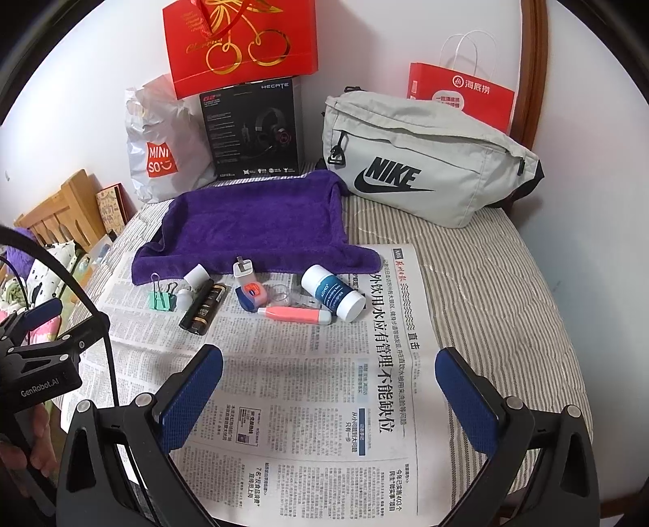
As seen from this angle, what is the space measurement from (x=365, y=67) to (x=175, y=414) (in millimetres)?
637

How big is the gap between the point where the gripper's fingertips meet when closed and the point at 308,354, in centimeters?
14.0

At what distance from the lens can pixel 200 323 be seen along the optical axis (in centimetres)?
27.7

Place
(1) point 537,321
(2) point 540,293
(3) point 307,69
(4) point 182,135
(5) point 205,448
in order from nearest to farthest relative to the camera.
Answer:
(5) point 205,448, (1) point 537,321, (2) point 540,293, (3) point 307,69, (4) point 182,135

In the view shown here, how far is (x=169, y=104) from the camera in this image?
34.7 cm

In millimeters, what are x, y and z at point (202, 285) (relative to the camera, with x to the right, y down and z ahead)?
(-178, 13, 318)

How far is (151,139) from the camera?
1.169 feet

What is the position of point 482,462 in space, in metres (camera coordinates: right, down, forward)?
(0.156, 0.192, 0.165)

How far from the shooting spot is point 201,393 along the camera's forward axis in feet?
0.272

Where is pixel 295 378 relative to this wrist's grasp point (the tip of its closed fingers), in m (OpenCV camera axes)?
(-0.036, 0.069, 0.111)

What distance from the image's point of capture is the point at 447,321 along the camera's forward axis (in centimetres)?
28.5

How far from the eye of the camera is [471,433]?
6.6 cm

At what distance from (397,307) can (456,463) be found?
20.0 centimetres

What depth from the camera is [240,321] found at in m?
0.293

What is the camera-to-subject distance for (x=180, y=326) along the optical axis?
0.899 feet

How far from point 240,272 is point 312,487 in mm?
265

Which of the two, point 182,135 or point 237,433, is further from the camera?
point 182,135

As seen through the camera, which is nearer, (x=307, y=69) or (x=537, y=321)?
(x=537, y=321)

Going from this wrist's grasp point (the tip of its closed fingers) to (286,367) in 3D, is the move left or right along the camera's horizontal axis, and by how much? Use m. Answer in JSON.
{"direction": "left", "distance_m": 0.047}

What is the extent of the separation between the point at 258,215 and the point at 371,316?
0.903 ft

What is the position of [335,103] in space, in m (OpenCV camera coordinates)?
(0.011, -0.309, 0.372)

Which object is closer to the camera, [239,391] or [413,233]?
[239,391]

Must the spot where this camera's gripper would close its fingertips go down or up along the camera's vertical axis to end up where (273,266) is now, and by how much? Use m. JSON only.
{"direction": "up", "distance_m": 0.049}

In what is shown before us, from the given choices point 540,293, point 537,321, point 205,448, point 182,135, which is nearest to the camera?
point 205,448

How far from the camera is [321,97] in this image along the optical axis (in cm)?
47.1

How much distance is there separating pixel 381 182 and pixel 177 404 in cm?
42.6

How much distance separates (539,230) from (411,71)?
488 millimetres
